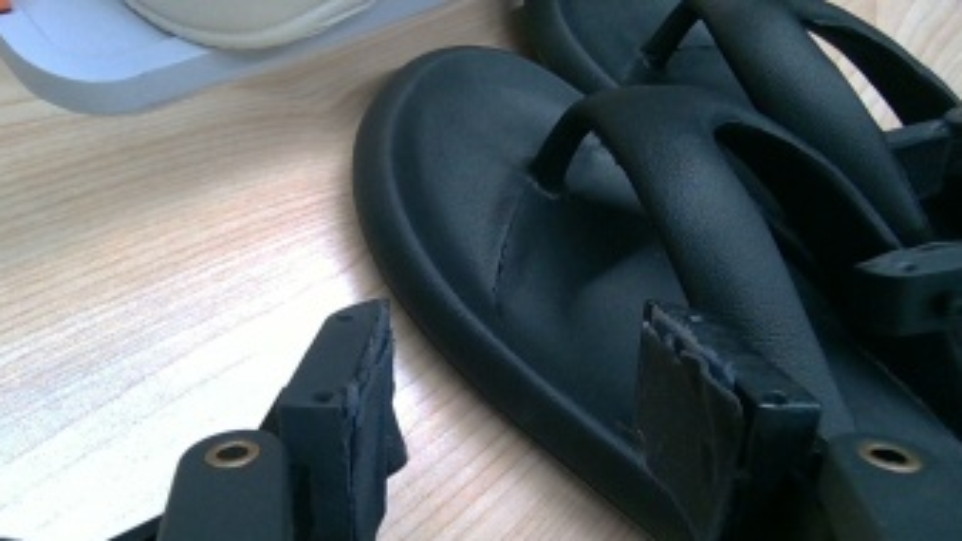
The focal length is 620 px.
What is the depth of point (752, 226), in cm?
14.5
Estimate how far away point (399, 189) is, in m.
0.174
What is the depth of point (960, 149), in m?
0.205
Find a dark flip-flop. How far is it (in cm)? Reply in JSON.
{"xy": [550, 217], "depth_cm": 19.5}
